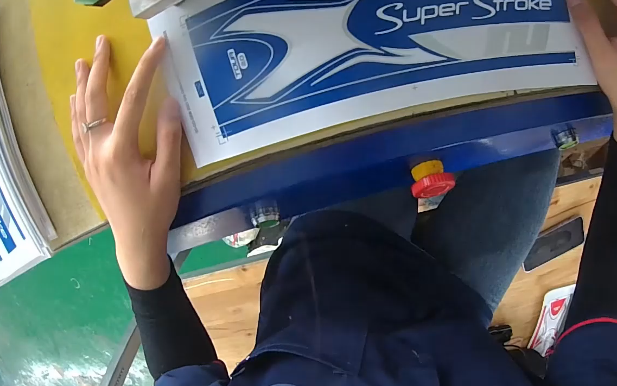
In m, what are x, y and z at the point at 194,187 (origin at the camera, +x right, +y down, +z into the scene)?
(-0.091, -0.006, 0.256)

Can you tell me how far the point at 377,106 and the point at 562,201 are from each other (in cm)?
53.5

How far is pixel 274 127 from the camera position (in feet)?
0.726

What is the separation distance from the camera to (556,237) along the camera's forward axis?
1.707 ft

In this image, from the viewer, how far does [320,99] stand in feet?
0.702

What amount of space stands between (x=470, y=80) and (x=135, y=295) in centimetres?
32.0

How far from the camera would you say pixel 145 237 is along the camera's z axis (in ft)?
0.757

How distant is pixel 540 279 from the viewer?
58.0cm

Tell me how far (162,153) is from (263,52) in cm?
9.4

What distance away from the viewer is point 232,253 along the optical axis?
4.942ft

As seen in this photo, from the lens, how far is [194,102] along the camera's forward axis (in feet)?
0.719

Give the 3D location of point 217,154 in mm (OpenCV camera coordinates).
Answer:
(-65, -28, 230)

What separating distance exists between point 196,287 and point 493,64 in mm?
620

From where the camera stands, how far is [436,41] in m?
0.190

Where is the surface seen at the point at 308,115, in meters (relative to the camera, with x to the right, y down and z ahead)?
(-0.001, -0.051, 0.217)

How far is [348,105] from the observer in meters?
0.213

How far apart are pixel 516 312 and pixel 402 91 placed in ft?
2.229

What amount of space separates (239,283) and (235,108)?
463 millimetres
